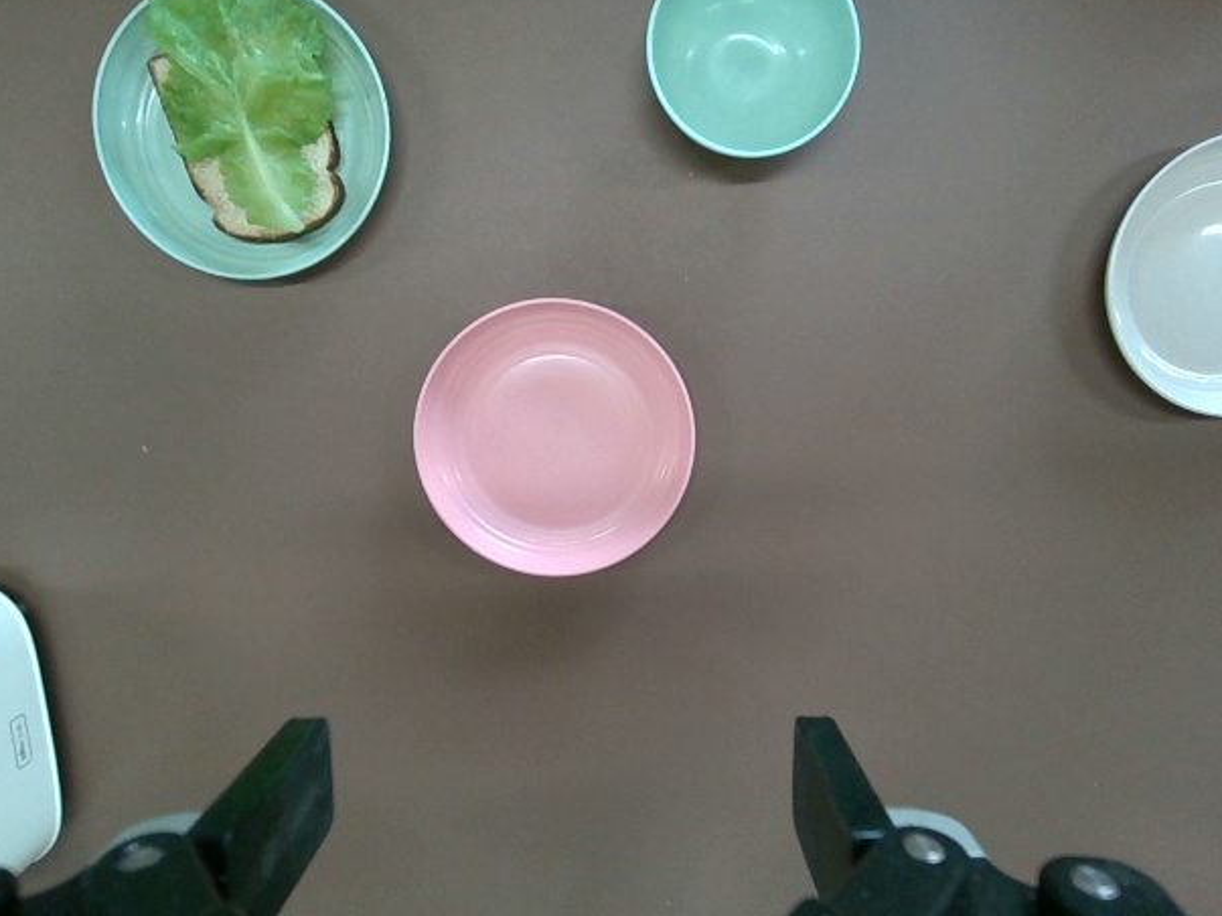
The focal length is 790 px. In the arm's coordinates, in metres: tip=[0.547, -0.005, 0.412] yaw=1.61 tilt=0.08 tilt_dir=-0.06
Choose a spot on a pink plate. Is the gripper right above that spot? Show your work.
Pink plate: pixel (554, 436)
Spot straight below the gripper: (604, 429)
Error right in the image ≈ -0.037 m
Error up in the image ≈ -0.005 m
Image right, in the arm's axes = (cos(yaw), sin(yaw)) = (cos(1.61), sin(1.61)) = (-0.039, 0.999)
Image up, in the arm's axes = (-sin(yaw), cos(yaw)) = (-0.999, -0.039)
Move = error right × image right + error up × image up = -0.037 × (-0.039, 0.999) + (-0.005) × (-0.999, -0.039) = (0.006, -0.037) m
Goal = tip + move = (0.547, -0.005) + (0.006, -0.037) = (0.553, -0.042) m
Length of the move = √(0.006² + (-0.037)²) = 0.037 m
Lined up (within 0.02 m)? 0.037 ≥ 0.02, so no
